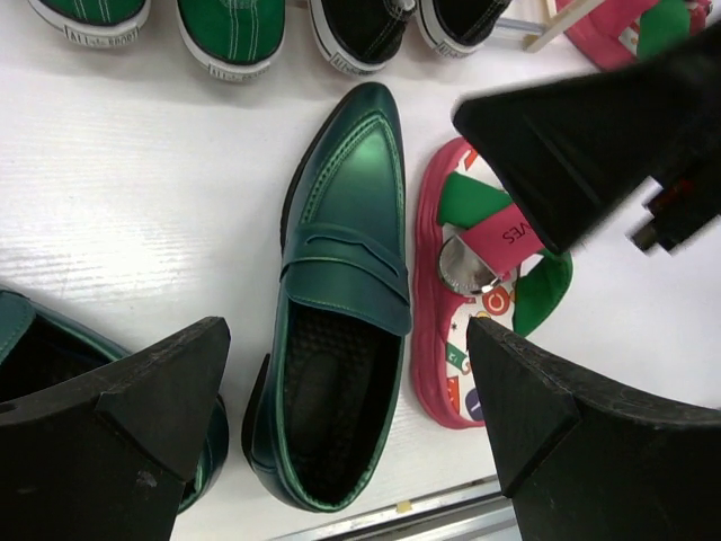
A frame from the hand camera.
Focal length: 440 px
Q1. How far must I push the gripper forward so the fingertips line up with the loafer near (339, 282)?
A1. 3.2 inches

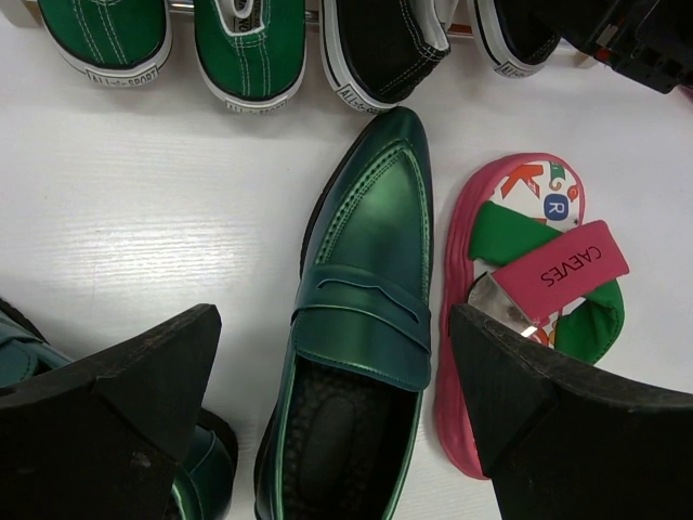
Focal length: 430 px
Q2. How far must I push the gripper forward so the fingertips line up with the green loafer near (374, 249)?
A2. 3.7 inches

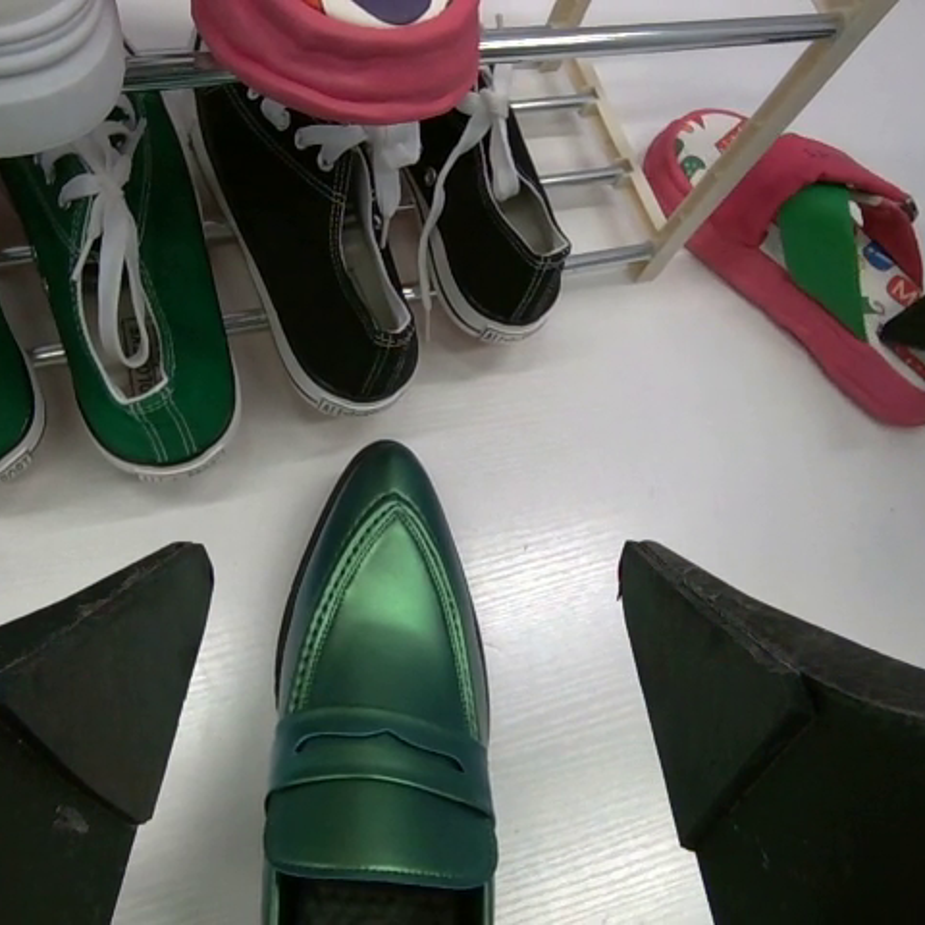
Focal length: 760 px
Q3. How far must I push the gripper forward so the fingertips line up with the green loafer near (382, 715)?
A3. 1.2 inches

